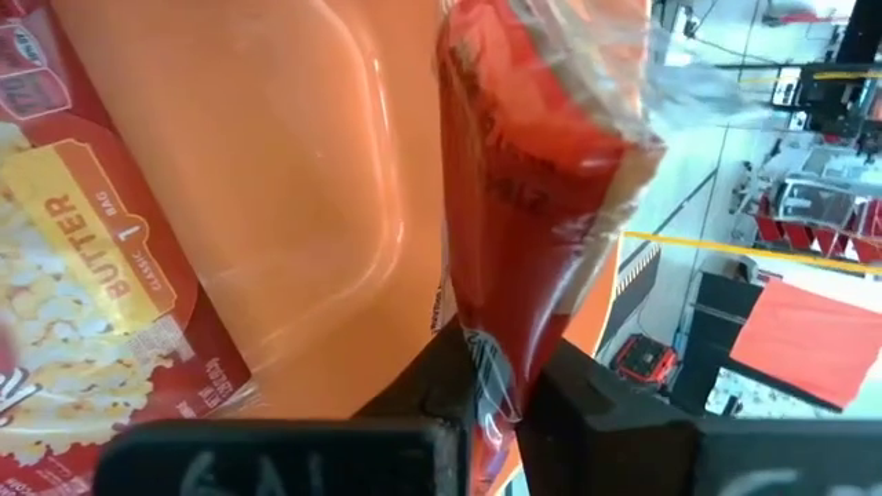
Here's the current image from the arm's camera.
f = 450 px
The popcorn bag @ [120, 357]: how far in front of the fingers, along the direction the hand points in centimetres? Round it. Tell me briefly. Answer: Something like 3 cm.
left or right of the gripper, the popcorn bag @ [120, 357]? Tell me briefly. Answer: Going by the photo, left.
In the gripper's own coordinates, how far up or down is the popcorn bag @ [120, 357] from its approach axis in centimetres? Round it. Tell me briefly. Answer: Roughly 3 cm down.
